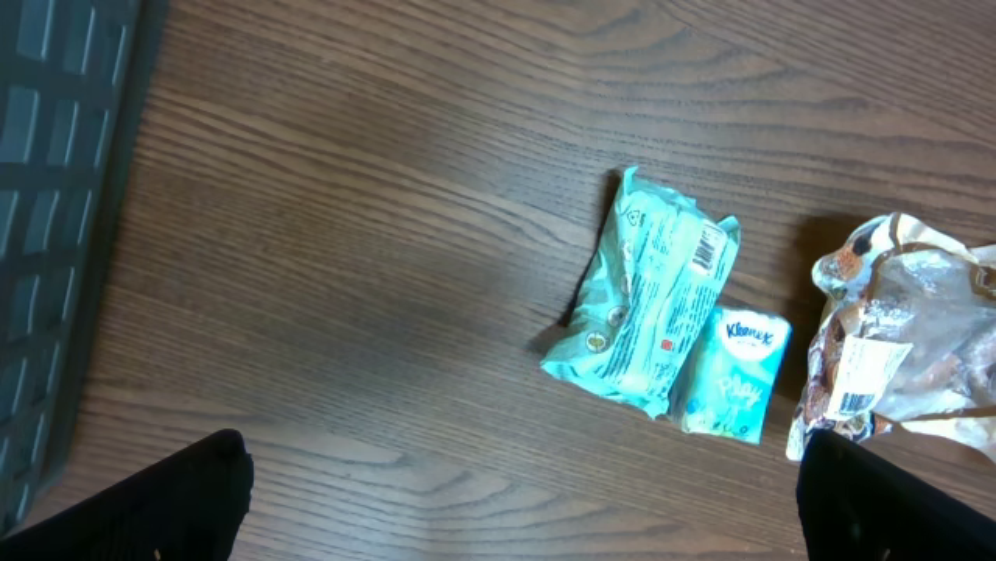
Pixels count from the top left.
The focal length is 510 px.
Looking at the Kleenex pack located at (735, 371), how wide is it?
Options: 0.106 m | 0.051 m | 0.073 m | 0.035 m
0.051 m
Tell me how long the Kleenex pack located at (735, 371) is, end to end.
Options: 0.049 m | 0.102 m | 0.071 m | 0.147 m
0.071 m
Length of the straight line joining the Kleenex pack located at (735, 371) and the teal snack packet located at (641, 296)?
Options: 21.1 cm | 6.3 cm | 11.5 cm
6.3 cm
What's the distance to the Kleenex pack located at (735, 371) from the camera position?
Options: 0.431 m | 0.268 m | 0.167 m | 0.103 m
0.268 m
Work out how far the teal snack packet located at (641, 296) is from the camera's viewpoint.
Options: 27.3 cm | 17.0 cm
27.3 cm
